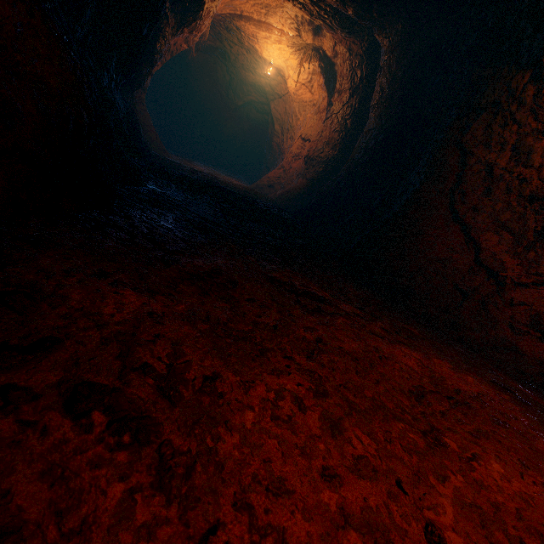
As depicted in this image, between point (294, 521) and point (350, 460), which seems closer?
point (294, 521)

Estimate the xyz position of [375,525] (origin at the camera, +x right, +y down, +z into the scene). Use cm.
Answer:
(32, 80, 86)

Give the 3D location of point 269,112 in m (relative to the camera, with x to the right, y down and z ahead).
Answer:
(-0.10, -7.67, 13.09)

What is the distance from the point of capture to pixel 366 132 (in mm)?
6633

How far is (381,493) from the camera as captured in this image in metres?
0.97

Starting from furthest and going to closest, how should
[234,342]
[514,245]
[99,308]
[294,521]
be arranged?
[514,245]
[234,342]
[99,308]
[294,521]

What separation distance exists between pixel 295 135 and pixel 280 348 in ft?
36.8

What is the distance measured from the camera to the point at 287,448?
982 mm

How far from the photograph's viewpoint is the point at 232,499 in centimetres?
77

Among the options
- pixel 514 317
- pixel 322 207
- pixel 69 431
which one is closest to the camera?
pixel 69 431

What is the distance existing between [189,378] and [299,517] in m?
0.58

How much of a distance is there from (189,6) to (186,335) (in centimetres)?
774

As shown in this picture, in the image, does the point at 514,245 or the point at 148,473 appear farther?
the point at 514,245

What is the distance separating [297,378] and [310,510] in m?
0.55

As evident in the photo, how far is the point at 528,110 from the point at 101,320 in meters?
5.00

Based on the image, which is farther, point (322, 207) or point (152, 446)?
point (322, 207)

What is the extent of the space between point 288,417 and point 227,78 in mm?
14974

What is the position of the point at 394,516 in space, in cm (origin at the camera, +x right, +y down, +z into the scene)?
(41, 82, 91)

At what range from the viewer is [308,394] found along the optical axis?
127cm

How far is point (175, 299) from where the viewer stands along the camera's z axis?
1.51 meters

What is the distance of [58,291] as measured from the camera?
3.76 feet

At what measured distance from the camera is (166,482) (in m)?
0.76

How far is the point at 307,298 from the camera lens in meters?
2.28
